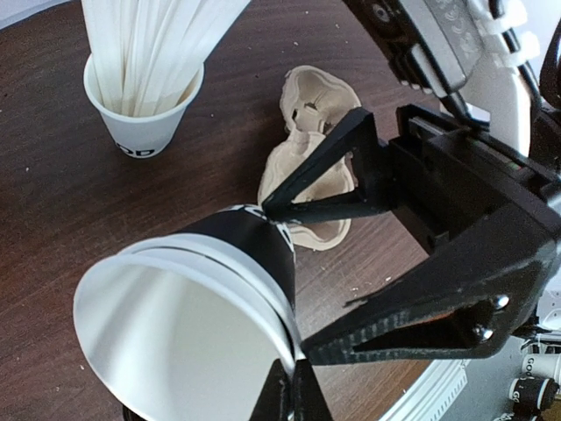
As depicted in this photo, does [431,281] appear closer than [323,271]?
Yes

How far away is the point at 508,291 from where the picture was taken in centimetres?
6.4

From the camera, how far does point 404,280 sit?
7.8 centimetres

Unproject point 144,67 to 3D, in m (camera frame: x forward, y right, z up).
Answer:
(0.179, -0.105, 0.110)

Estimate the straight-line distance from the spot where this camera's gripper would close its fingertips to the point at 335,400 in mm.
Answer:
294

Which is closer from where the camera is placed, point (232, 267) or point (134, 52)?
point (232, 267)

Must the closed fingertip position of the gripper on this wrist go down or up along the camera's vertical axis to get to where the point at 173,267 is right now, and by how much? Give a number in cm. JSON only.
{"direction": "up", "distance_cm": 4.0}

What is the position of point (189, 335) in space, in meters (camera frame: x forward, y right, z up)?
(0.130, -0.048, -0.056)

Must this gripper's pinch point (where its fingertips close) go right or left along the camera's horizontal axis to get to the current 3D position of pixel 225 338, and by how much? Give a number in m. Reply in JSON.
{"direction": "left", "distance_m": 0.031}

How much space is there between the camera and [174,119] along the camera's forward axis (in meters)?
0.203

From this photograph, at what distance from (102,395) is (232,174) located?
0.269 m

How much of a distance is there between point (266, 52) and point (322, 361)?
1.245 feet

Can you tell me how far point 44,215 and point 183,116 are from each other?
0.179 m

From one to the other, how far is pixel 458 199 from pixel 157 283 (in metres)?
0.133

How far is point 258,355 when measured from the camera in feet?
0.393

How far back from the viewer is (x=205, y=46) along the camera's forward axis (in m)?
0.174

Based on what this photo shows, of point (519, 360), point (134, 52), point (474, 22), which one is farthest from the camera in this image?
point (519, 360)

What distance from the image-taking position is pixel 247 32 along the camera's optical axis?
0.345 m

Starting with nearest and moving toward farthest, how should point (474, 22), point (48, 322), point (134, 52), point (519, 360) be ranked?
point (474, 22), point (134, 52), point (48, 322), point (519, 360)

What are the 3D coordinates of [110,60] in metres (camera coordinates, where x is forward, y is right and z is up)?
(0.167, -0.130, 0.115)

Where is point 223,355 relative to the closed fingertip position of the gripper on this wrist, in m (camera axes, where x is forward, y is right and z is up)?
(0.032, -0.031, -0.011)

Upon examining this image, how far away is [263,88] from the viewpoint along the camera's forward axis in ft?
1.120

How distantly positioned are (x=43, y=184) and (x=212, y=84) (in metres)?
0.216

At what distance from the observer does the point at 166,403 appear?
0.344 ft

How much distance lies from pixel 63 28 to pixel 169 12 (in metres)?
0.249

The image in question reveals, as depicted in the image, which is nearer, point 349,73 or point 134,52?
point 134,52

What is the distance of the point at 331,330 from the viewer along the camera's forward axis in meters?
0.085
